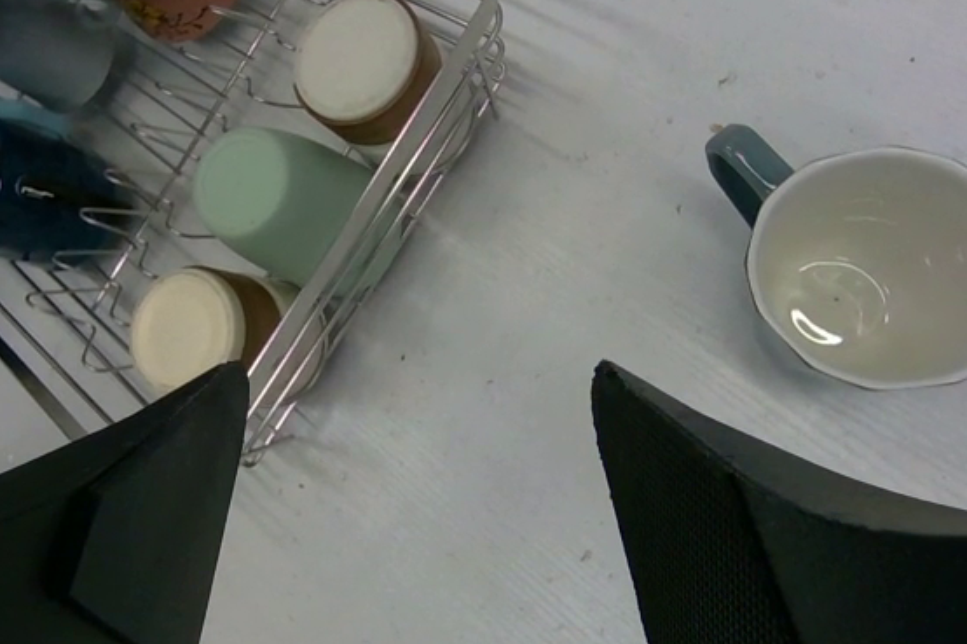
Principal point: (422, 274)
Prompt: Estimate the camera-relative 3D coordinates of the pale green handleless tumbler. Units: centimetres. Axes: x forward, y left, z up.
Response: (29.7, 6.2, 3.4)

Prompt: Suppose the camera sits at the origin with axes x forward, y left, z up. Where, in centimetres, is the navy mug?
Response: (40.4, 24.6, 5.0)

